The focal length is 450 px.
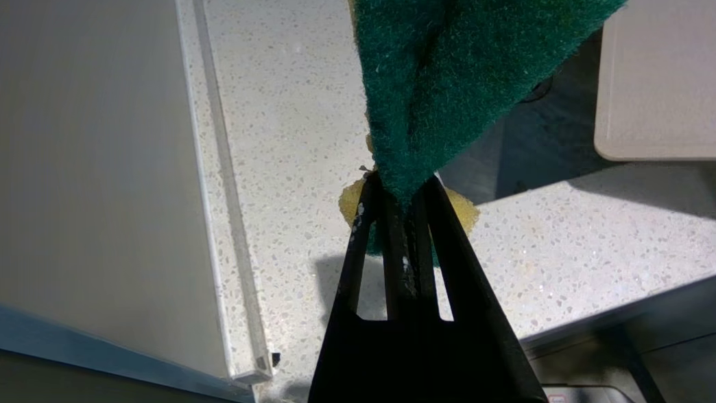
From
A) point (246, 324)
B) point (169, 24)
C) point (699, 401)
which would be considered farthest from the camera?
point (699, 401)

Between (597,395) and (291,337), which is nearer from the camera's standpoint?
(291,337)

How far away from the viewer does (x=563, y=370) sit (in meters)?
0.982

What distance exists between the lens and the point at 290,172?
1.161ft

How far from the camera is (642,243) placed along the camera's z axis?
0.312m

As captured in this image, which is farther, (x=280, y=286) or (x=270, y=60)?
(x=270, y=60)

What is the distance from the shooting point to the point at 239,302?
26.1 centimetres

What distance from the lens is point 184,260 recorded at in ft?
0.737

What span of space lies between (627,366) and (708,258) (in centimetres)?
82.9

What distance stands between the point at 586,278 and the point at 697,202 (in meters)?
0.112

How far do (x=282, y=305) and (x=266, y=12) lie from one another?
306mm

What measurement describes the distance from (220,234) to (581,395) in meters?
0.924

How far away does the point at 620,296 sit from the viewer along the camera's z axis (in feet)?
0.971

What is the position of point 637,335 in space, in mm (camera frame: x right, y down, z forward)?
(603, 289, 951)

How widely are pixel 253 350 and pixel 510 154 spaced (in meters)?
0.247

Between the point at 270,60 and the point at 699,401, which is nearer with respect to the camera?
the point at 270,60

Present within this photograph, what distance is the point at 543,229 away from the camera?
32.0cm

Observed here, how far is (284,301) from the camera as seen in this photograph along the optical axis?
30.3cm

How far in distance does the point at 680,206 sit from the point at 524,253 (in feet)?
0.414

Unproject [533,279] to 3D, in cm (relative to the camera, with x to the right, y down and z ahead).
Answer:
(12.0, 5.3, 30.4)

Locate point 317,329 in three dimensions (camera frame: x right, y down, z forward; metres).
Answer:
(-0.026, 0.083, 0.292)

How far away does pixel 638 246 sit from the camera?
0.311 meters

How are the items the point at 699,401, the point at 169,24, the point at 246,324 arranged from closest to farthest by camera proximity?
the point at 246,324, the point at 169,24, the point at 699,401
